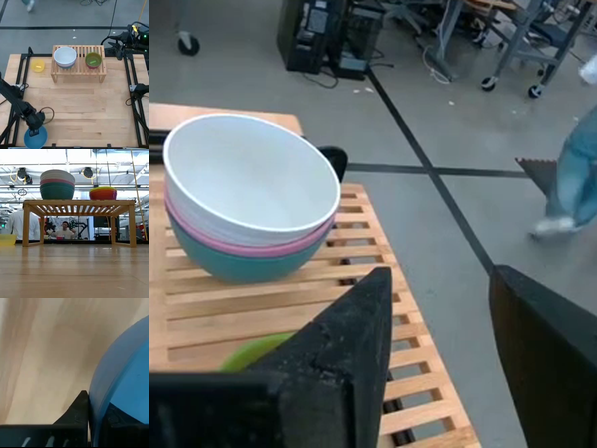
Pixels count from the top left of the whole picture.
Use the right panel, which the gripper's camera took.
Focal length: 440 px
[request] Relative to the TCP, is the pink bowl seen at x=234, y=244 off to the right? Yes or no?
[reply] no
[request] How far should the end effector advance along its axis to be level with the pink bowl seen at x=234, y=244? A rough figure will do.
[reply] Around 21 cm forward.
